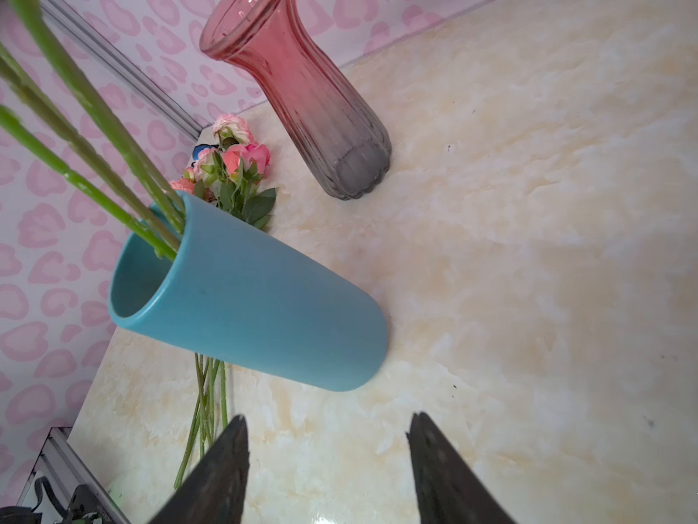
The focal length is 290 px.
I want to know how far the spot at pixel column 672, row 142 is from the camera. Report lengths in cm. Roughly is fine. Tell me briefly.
24 cm.
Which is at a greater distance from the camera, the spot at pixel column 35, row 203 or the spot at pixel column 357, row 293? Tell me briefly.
It's the spot at pixel column 35, row 203.
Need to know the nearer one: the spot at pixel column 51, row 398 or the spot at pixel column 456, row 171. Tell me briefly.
I'd say the spot at pixel column 456, row 171.
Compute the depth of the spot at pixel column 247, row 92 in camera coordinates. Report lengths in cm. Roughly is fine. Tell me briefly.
Looks like 66 cm.
